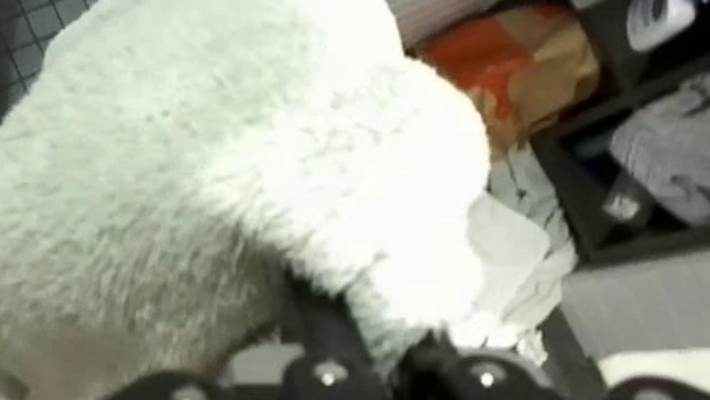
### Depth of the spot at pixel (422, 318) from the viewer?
Roughly 15.0 centimetres

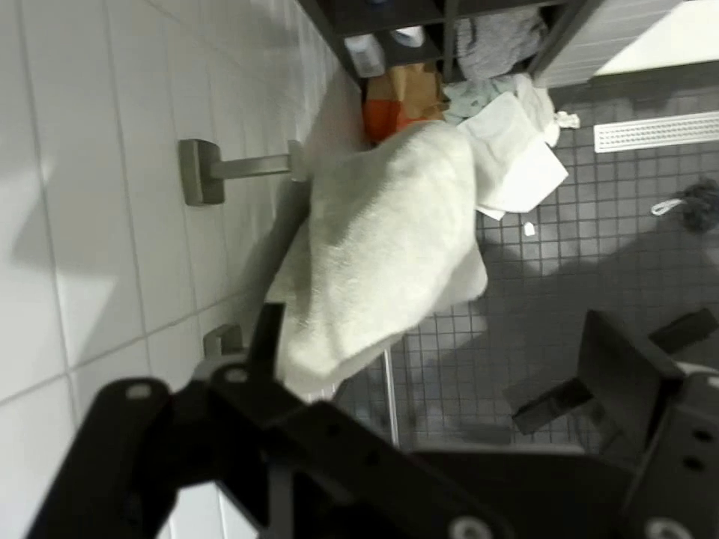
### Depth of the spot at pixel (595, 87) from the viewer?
Roughly 148.7 centimetres

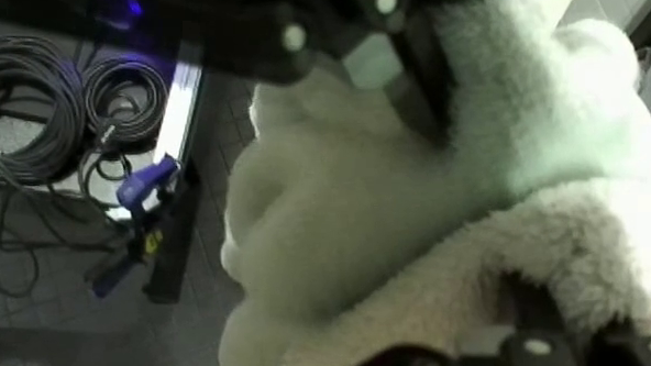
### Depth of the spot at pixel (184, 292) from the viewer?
Roughly 172.0 centimetres

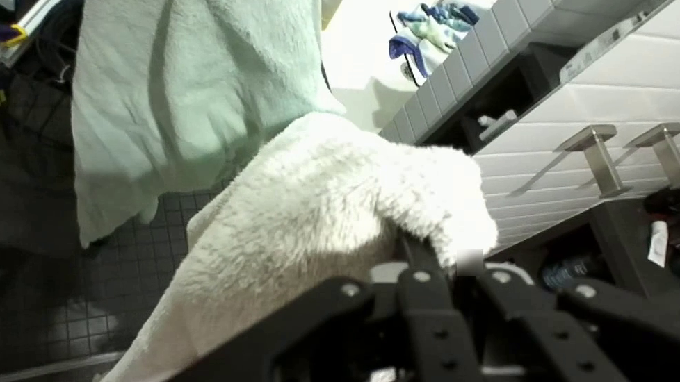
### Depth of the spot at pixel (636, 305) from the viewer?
Roughly 11.5 centimetres

